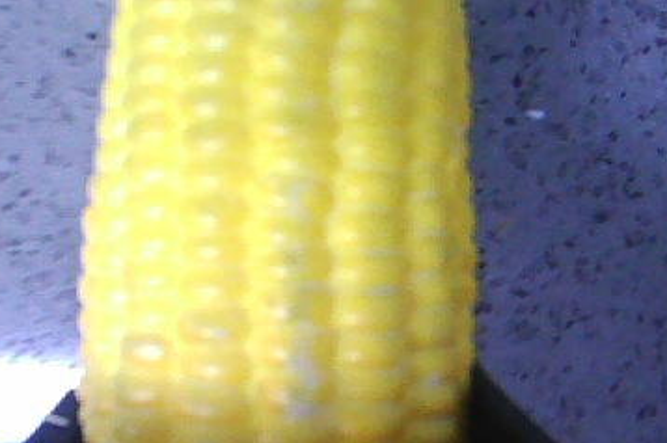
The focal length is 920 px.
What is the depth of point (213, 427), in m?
0.088
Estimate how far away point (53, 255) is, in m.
0.207
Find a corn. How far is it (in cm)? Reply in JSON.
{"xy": [278, 254], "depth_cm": 8.9}
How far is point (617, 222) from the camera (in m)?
0.189
